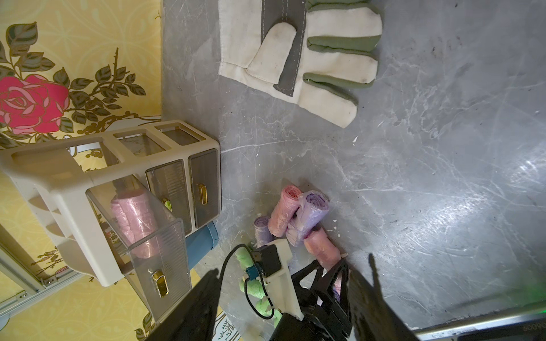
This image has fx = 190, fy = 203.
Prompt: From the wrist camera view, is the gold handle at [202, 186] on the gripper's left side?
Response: Yes.

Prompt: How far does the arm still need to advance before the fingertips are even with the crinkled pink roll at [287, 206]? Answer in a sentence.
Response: Moving straight along its axis, the tool tip reaches the level of the crinkled pink roll at [287, 206] after 19.9 cm.

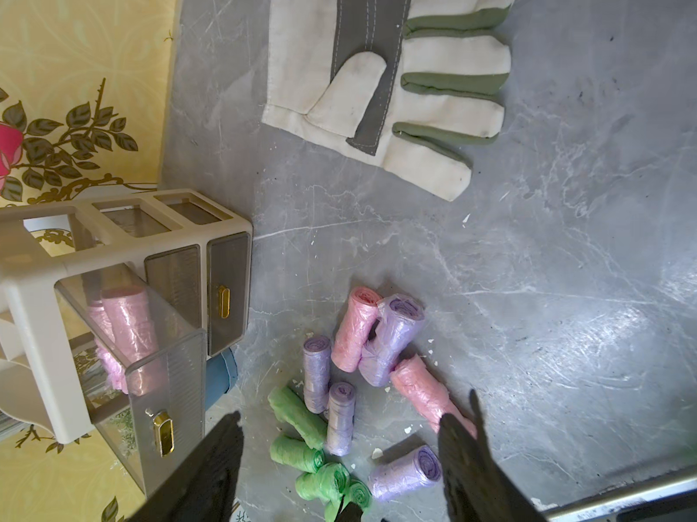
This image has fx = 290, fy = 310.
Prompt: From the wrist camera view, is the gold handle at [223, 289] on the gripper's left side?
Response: Yes.

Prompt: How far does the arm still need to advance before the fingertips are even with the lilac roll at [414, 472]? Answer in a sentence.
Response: Moving straight along its axis, the tool tip reaches the level of the lilac roll at [414, 472] after 14.1 cm.

